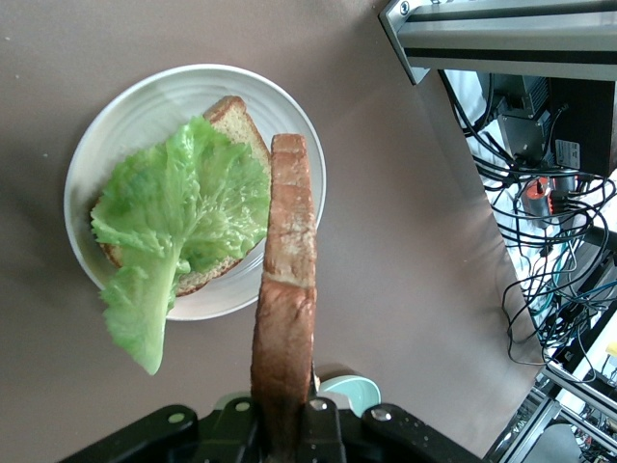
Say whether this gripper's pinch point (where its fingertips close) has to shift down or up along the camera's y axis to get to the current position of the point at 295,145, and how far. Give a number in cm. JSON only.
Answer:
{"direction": "up", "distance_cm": 10.1}

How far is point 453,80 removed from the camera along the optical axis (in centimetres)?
41.2

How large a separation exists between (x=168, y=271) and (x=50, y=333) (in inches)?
4.58

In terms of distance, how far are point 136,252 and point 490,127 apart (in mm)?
451

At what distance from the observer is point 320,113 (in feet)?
1.09

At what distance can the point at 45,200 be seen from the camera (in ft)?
0.79

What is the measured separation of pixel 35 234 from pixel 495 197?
56.9cm

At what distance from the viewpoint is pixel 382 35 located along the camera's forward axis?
337 mm

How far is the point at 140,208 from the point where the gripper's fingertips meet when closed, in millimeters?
145

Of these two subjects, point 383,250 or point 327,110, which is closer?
point 327,110

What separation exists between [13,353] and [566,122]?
1.974ft

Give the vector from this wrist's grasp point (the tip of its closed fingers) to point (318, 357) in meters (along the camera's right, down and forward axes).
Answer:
(0.019, 0.090, 0.304)

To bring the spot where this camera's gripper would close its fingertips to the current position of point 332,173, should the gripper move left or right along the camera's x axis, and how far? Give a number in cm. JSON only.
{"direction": "right", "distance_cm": 3.0}

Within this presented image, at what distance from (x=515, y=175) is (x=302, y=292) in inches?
20.28

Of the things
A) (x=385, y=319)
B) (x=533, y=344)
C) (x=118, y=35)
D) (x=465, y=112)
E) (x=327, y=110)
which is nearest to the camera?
(x=118, y=35)

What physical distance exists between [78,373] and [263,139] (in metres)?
0.24

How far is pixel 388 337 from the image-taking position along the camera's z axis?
21.44 inches

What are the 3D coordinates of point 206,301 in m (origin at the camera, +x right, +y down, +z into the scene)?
(-0.091, 0.057, 0.324)

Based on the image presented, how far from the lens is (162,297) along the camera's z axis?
0.24 m

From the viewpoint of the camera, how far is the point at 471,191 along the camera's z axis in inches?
20.58

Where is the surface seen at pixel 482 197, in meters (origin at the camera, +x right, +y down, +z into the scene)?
(0.250, -0.056, 0.544)

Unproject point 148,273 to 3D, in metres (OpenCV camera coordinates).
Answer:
(-0.103, 0.024, 0.235)

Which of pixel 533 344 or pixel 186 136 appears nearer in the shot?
pixel 186 136

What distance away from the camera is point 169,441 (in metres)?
0.10

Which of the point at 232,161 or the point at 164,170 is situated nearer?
the point at 164,170

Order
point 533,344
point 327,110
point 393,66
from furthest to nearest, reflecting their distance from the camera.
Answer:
point 533,344 > point 393,66 > point 327,110

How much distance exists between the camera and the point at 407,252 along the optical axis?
48.9cm
